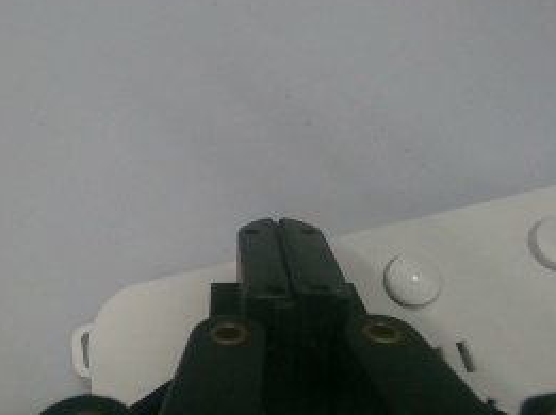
the round white button seen at (416, 281) grasp width ... 1.5 cm
distance between the round white button seen at (416, 281) and the strip seen at (501, 316) ... 2.3 cm
